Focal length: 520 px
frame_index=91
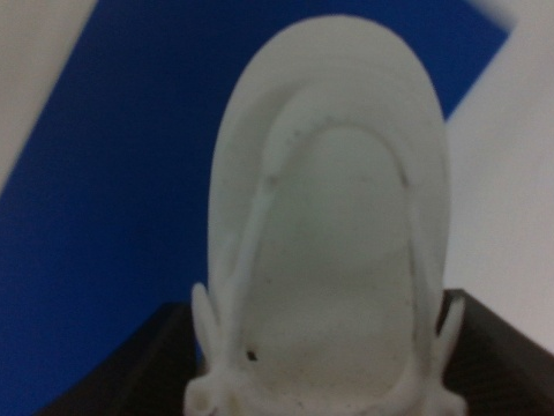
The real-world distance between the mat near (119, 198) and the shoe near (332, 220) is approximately 7.5 centimetres.
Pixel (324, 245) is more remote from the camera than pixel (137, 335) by 3.1 centimetres.
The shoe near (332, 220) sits 13.2 centimetres from the camera.
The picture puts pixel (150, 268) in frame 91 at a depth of 17.5 centimetres.
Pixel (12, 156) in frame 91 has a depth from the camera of 17.0 centimetres.
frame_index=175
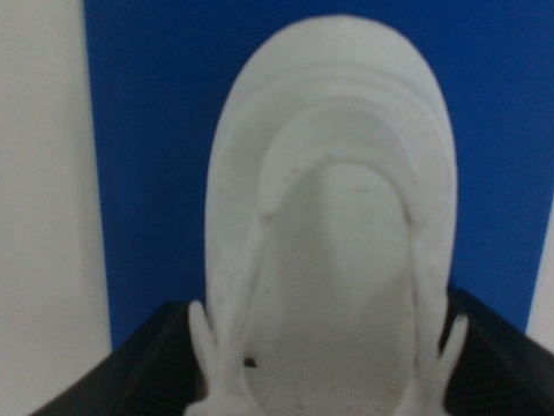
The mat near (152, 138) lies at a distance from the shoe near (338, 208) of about 5.1 centimetres.
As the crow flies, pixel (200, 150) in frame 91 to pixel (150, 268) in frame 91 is 4.4 centimetres.
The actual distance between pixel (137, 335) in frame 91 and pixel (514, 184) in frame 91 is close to 12.6 centimetres.
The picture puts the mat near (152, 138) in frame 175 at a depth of 13.4 centimetres.
